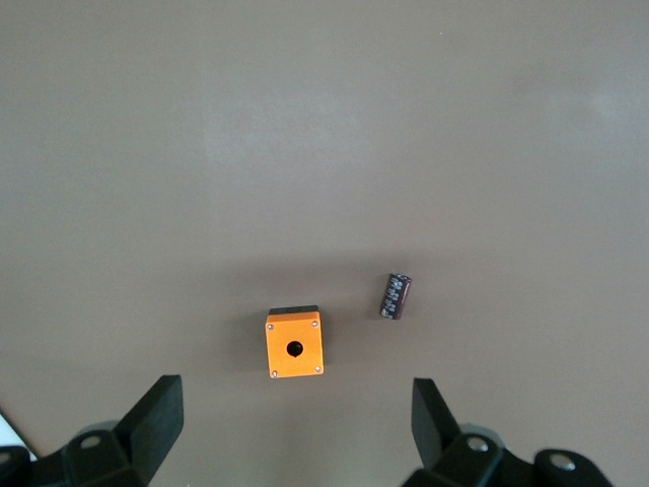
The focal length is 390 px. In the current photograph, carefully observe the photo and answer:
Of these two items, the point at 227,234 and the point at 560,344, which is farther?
the point at 560,344

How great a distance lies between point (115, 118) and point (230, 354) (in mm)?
365

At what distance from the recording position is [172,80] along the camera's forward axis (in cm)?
51.8

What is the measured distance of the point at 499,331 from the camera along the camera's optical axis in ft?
1.953

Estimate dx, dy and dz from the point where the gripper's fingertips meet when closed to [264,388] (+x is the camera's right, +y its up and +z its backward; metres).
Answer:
(-0.084, -0.155, -0.424)

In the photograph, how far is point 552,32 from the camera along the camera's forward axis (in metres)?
0.536

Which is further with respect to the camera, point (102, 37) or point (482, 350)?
point (482, 350)

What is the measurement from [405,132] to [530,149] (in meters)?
0.185

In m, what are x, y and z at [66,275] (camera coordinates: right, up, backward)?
(-0.367, -0.043, -0.548)

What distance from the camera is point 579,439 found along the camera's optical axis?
0.629m

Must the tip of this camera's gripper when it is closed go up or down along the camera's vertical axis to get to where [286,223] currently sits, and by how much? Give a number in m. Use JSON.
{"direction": "up", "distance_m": 0.090}

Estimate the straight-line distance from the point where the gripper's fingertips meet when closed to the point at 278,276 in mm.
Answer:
406

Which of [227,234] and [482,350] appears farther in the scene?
[482,350]

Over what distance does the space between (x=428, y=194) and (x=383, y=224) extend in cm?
7.7

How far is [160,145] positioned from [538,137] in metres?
0.529

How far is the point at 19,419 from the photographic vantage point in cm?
57.4

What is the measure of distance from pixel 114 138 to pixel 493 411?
27.10 inches

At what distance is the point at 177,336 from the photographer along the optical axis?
569 millimetres

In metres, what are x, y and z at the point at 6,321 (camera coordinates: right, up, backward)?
(-0.455, -0.108, -0.552)

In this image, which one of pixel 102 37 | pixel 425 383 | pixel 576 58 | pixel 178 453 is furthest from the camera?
pixel 178 453

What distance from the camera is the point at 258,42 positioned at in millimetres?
517

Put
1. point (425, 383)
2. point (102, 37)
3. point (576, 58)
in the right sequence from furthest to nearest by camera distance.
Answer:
point (576, 58) → point (102, 37) → point (425, 383)

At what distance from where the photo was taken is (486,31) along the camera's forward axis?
0.531 m

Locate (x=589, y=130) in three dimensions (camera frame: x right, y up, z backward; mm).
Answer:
(377, 165, -559)

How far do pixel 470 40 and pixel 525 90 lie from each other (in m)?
0.106

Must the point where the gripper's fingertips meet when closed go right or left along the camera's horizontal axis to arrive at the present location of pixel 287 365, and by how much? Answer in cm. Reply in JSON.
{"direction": "left", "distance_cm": 4.2}

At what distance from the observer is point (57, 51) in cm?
50.5
